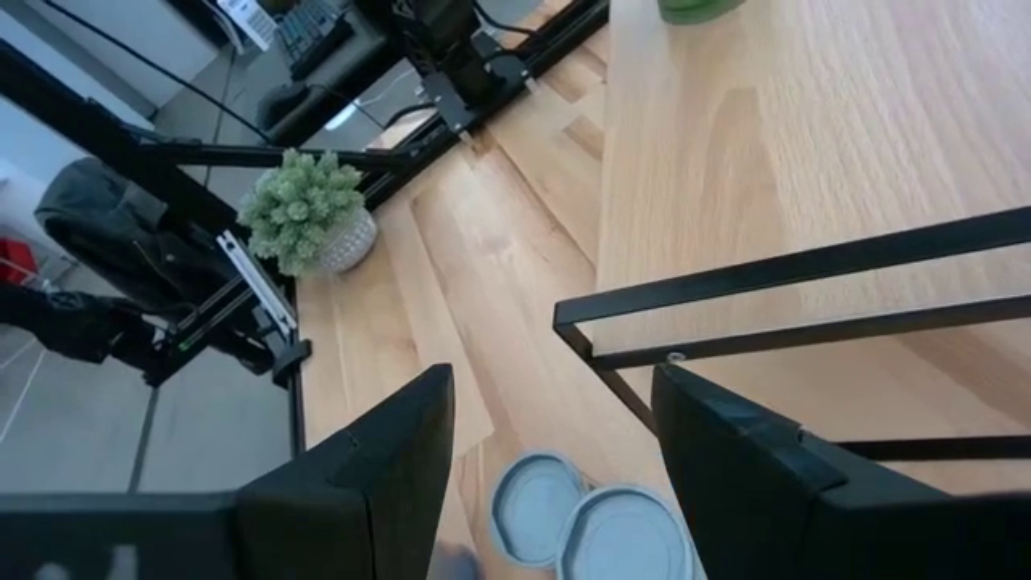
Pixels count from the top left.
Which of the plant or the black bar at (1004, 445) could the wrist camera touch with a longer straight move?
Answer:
the plant
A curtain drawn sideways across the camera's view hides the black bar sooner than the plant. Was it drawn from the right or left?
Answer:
right
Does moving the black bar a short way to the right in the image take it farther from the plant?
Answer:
yes
